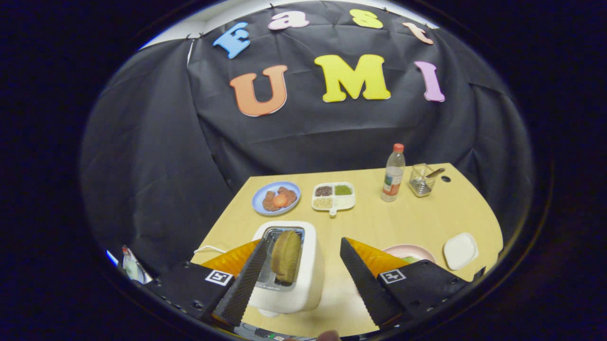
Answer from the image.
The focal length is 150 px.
Find the blue plate. Give the pixel, then the depth in inches. Don't guess: give "none" if it isn't shown. -> <261, 192>, 25.6 inches
Distance from point <233, 247> to the pale wooden table located at <380, 222>? (Unit: inches) Digits only. Don't guess: give "none" if it isn't shown. -> 19.1
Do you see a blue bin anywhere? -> no
Where along the depth axis is point <338, 204>, counting from the camera? (Unit: inches) Digits only. -> 20.1
Can you see a white divided tray? -> yes
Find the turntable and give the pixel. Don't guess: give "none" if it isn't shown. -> none
